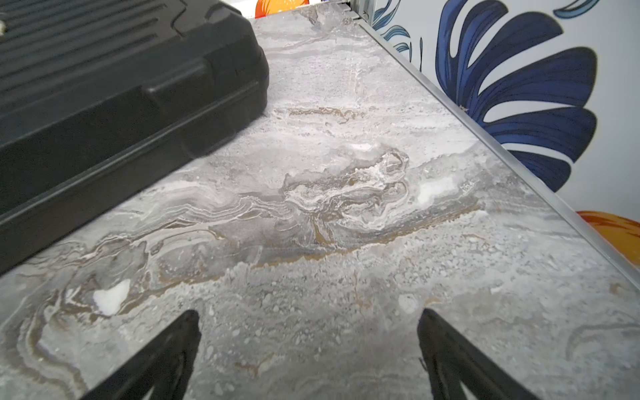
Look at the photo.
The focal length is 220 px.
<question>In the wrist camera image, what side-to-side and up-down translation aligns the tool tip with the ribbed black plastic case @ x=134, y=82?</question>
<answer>10.1 cm left, 8.5 cm up</answer>
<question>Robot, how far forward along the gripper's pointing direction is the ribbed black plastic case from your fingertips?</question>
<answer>about 7.7 cm</answer>
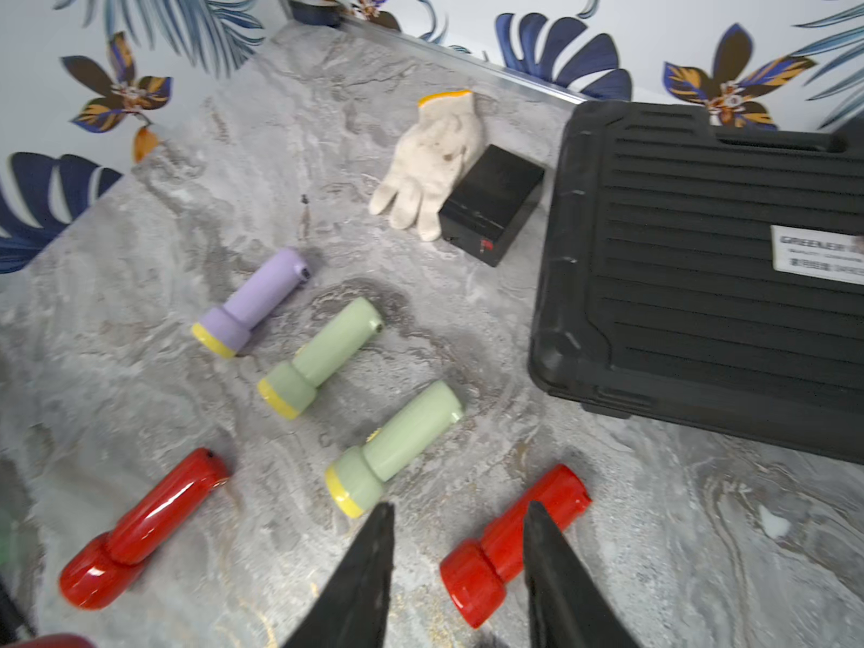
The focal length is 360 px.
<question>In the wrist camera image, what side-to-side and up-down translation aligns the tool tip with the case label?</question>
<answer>26.6 cm right, 0.6 cm up</answer>
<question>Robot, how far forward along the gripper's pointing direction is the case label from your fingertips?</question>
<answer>about 20.5 cm</answer>
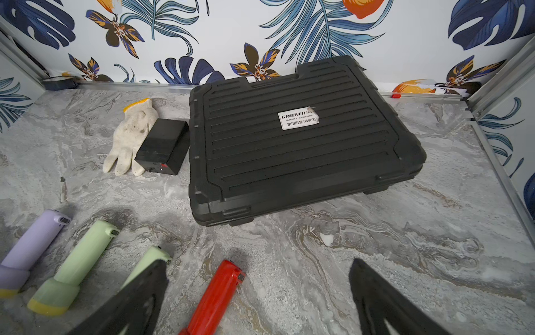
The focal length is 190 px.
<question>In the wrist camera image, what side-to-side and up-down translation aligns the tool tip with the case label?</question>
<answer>6.6 cm right, 0.8 cm up</answer>
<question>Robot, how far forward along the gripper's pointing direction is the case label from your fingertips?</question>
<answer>about 26.8 cm</answer>
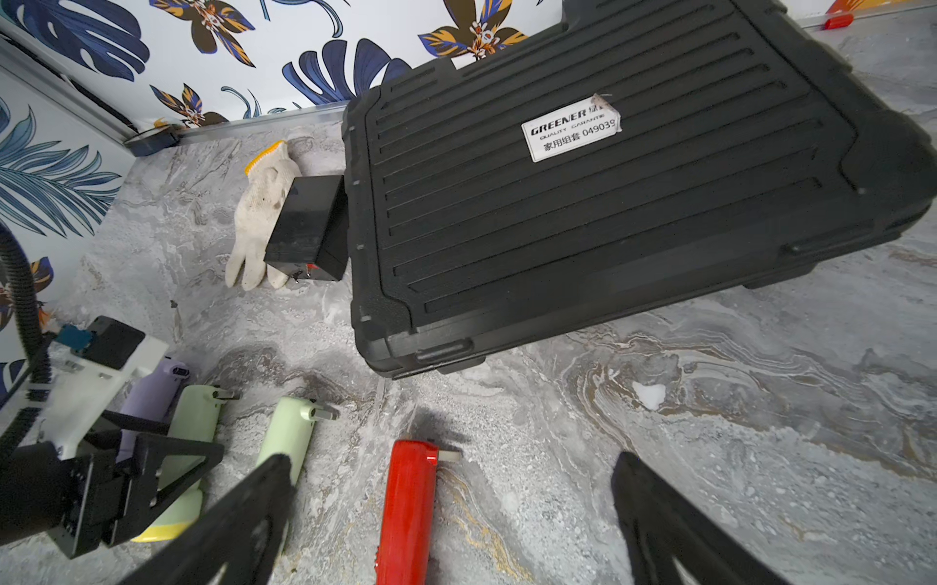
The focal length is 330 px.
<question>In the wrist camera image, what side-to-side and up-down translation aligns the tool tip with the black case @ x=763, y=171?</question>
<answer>18.5 cm right, 5.8 cm up</answer>
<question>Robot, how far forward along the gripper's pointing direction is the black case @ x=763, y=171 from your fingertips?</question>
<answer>about 14.4 cm</answer>
